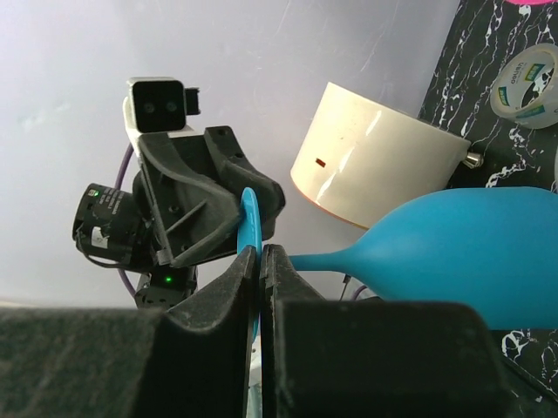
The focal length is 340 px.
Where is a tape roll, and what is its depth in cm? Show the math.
Position in the image: (524, 95)
Edge pixels: (523, 51), (523, 125)
Apparent span = 125 − 51 = 74 px
Real span ≈ 9.8 cm
Depth = focal length × real span / apparent span = 340 × 9.8 / 74 = 45.0 cm
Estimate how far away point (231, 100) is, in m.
0.67
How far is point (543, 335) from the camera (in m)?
0.38
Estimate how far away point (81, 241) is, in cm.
30.0
